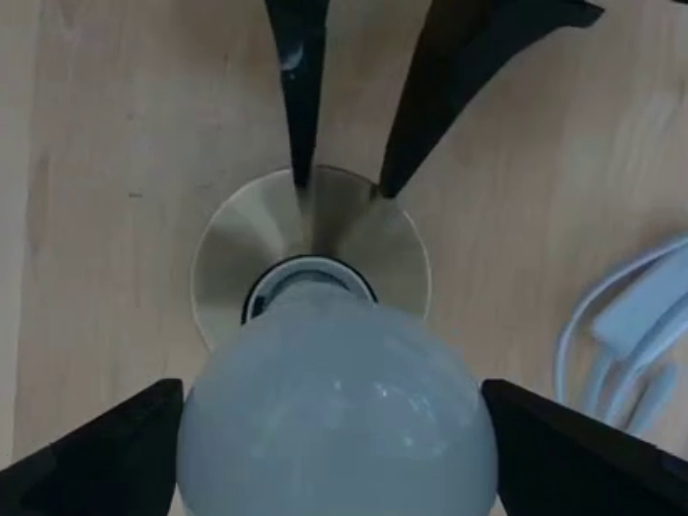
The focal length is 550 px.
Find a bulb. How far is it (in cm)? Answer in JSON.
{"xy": [337, 459], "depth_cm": 8.6}
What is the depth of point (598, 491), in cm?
7.2
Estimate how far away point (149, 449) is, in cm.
8.7
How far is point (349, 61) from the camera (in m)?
0.22
